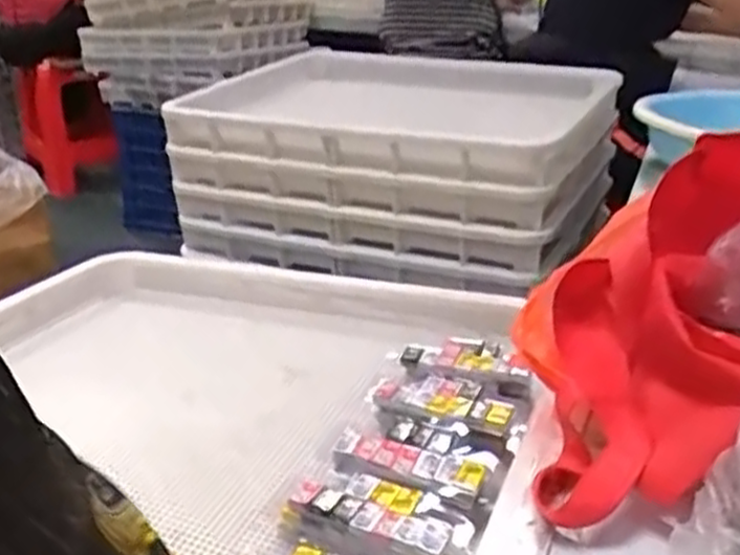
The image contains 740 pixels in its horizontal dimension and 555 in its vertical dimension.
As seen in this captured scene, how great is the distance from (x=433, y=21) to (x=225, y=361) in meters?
1.432

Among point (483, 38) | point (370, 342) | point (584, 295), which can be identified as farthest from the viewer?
point (483, 38)

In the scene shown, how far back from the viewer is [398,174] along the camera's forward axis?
3.356 feet

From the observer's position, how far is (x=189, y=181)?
118.4cm

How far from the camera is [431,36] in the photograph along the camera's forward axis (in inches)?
78.81

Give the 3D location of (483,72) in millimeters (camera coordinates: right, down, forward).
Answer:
(159, -286, 1098)

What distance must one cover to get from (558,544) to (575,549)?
10 mm

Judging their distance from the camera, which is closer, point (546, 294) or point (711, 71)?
point (546, 294)

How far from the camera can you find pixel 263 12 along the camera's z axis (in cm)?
195.0

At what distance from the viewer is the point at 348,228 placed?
1098 millimetres

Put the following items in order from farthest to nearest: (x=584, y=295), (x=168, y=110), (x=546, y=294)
(x=168, y=110)
(x=546, y=294)
(x=584, y=295)

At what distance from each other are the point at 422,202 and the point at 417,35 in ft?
3.704

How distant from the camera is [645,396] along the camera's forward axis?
19.39 inches

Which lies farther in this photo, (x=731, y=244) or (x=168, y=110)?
(x=168, y=110)

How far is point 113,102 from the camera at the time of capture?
2.137 metres

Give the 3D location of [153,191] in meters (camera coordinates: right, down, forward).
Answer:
(-0.602, -0.240, 2.187)

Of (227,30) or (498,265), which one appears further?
(227,30)

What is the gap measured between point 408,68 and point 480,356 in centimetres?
63.6

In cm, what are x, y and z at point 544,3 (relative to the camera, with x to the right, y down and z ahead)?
(37.2, -58.4, 167.7)

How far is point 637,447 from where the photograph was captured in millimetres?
457

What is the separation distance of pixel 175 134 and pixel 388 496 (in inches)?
29.94

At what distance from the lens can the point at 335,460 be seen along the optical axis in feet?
2.000

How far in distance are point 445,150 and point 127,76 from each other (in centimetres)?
138.9
